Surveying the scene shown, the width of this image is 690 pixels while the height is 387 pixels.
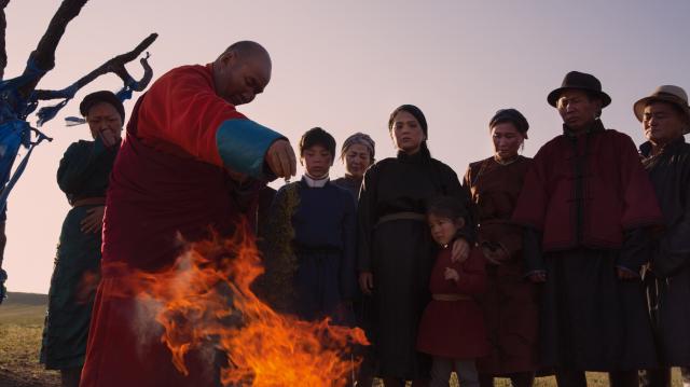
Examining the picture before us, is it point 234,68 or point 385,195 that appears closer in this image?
point 234,68

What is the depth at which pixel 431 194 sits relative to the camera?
555 cm

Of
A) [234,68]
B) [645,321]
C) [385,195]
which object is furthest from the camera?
[385,195]

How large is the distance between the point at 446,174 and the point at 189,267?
135 inches

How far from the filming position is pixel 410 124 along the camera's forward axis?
5684 mm

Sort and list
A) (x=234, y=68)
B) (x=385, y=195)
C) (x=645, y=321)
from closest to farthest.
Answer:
1. (x=234, y=68)
2. (x=645, y=321)
3. (x=385, y=195)

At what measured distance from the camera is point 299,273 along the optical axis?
5449 mm

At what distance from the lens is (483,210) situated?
568cm

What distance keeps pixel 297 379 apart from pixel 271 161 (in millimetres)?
1818

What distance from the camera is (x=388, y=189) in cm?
560

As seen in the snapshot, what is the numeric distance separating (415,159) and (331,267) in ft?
4.28

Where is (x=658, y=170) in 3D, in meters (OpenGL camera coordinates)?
(2.60, 0.19, -5.09)

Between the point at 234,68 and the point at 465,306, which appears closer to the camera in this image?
the point at 234,68

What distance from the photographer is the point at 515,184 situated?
5.61 m

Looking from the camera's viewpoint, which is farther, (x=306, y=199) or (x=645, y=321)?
(x=306, y=199)

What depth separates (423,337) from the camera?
5.05m

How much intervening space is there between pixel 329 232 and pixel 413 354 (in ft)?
4.24

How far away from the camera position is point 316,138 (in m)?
5.87

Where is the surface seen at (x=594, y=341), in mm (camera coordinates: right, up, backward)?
(1915, -1133, -4707)

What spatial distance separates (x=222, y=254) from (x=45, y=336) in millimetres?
3102

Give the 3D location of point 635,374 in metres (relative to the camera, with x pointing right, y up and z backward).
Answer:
(2.26, -1.41, -4.77)

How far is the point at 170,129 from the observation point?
225cm

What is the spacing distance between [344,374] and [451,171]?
211 cm
